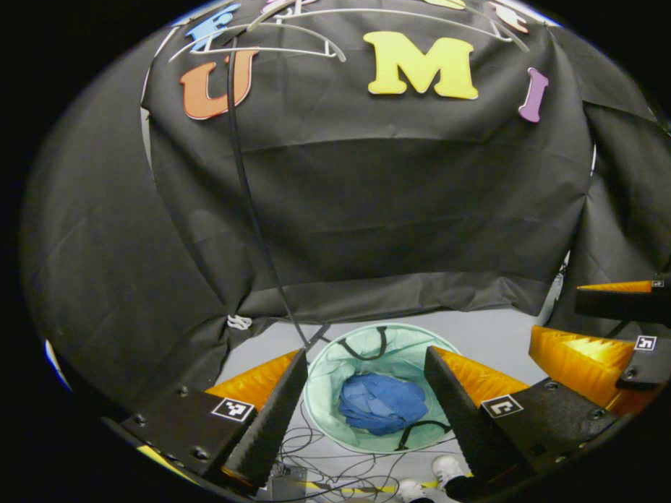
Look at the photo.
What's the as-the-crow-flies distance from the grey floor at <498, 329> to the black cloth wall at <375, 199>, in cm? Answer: 93.9 cm
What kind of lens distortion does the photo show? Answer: Wide fisheye distortion
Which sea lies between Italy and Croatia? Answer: The Adriatic Sea lies between Italy and Croatia.
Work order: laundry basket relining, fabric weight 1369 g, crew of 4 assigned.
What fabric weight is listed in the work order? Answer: The work order lists a fabric weight of 1369 g.
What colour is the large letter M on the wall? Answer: Yellow
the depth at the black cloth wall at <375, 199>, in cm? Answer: 70.5 cm
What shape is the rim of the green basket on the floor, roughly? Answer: Round
